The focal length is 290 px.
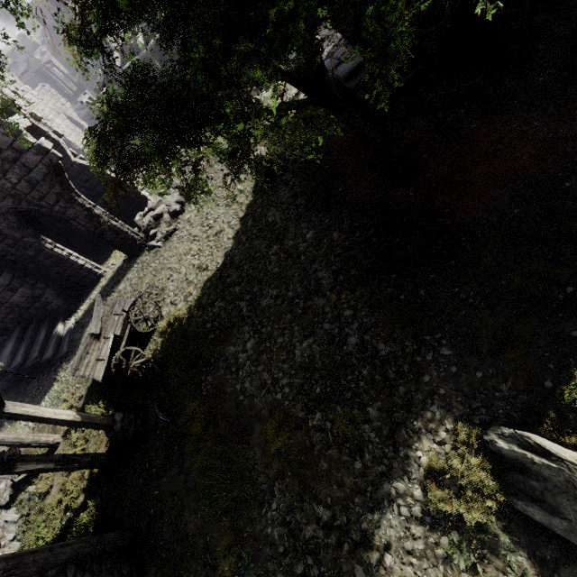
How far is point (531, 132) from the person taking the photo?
734 centimetres

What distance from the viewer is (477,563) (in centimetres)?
436

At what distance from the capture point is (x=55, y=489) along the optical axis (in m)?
9.71

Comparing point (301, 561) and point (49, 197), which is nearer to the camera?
point (301, 561)

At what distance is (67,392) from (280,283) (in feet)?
32.7

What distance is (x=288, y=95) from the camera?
15.4m

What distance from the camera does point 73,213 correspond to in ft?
39.8

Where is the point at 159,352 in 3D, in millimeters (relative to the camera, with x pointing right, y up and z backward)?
(-4470, -2227, -9969)

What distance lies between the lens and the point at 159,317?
435 inches

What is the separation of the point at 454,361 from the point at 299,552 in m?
4.69

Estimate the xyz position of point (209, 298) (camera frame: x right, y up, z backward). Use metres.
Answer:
(-2.80, -0.37, -10.26)

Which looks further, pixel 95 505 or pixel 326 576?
pixel 95 505

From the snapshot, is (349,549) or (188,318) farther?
(188,318)

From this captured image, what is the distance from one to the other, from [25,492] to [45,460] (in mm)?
4822

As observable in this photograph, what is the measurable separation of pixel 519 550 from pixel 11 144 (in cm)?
1668

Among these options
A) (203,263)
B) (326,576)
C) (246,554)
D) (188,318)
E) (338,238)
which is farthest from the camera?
(203,263)

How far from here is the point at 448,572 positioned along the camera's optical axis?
14.6ft

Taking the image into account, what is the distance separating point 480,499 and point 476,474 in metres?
0.34

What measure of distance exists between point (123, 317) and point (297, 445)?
8078 millimetres

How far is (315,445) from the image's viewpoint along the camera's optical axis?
20.7 ft

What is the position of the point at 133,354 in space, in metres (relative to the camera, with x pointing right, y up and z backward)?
(-5.79, -2.48, -10.80)

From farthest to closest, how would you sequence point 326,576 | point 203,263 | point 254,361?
1. point 203,263
2. point 254,361
3. point 326,576

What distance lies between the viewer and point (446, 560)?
4520 mm
